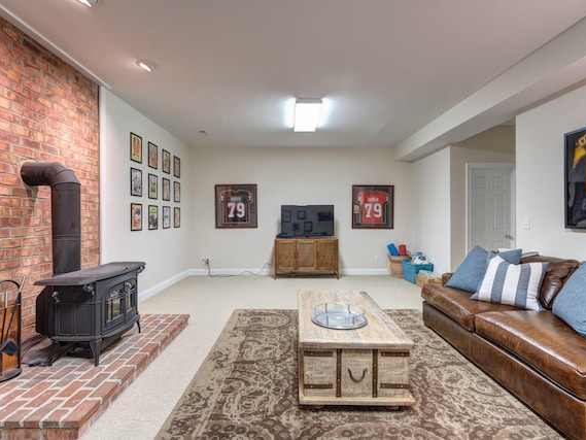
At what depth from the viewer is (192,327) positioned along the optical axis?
328 cm

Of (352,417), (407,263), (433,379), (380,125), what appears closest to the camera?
(352,417)

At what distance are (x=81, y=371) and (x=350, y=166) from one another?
5288mm

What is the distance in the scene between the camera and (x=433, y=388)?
2.08 metres

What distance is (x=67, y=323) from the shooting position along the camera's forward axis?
86.7 inches

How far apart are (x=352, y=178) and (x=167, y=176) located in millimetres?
3485

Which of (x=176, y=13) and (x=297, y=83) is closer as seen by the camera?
(x=176, y=13)

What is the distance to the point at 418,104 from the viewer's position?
3.77 metres

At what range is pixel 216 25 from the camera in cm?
220

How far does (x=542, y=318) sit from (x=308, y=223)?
4.13 m

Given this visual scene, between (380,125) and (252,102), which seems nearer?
(252,102)

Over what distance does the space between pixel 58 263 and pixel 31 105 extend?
4.23 ft

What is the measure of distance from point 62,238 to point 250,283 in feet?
10.8

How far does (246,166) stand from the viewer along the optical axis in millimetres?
6118

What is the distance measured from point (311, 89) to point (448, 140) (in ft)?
8.00

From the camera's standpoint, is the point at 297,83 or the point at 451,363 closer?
the point at 451,363

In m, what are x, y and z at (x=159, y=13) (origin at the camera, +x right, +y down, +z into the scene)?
(-0.92, -1.41, 2.09)

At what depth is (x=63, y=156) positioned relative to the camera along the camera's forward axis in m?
2.80

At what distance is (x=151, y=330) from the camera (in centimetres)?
294

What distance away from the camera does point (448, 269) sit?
469 centimetres

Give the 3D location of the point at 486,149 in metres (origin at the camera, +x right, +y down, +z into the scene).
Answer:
(3.00, -1.09, 4.67)

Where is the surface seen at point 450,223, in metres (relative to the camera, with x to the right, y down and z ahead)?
(2.44, 0.05, 4.67)

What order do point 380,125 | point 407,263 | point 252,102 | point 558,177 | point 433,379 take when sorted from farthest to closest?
1. point 407,263
2. point 380,125
3. point 252,102
4. point 558,177
5. point 433,379
